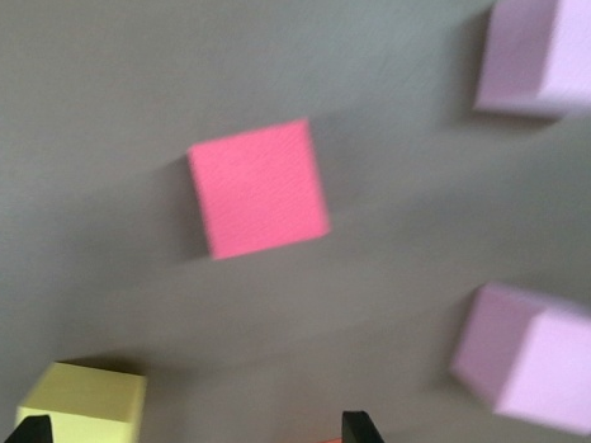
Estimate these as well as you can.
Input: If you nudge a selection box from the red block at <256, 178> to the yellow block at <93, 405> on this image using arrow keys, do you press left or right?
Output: left
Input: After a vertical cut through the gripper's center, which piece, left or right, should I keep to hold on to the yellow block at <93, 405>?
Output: left
